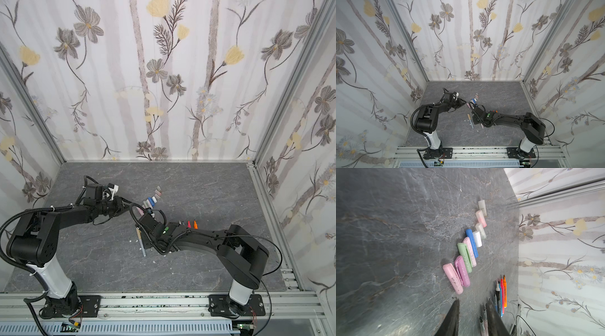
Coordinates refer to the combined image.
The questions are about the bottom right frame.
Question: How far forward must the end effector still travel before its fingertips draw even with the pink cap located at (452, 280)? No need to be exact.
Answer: Around 5 cm forward.

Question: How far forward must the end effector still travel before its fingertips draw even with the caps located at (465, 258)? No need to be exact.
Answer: Around 8 cm forward.

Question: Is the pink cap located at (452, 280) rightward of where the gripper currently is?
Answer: no

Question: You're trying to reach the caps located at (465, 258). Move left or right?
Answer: Pretty sure it's left.

